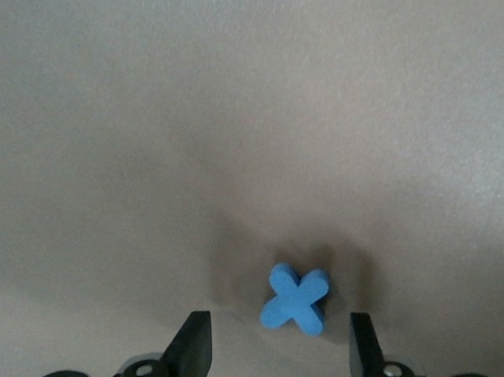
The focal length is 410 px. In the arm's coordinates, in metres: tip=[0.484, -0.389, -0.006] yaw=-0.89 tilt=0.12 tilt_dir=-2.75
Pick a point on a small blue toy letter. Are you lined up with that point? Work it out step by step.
Small blue toy letter: pixel (297, 296)
Going straight down, the gripper lands at: (279, 347)
Gap right in the picture ≈ 0.009 m
Gap up in the picture ≈ 0.026 m
Picture right, in the arm's axes = (cos(yaw), sin(yaw)) = (cos(-0.89), sin(-0.89)) = (0.629, -0.777)
Picture up, in the arm's axes = (-sin(yaw), cos(yaw)) = (0.777, 0.629)
Move = gap right * picture right + gap up * picture up = 0.009 * (0.629, -0.777) + 0.026 * (0.777, 0.629) = (0.026, 0.009) m
New position = tip + move = (0.484, -0.389) + (0.026, 0.009) = (0.510, -0.380) m
Length of the move = sqrt(0.026^2 + 0.009^2) = 0.028 m
Lined up (within 0.02 m)? 0.028 >= 0.02, so no
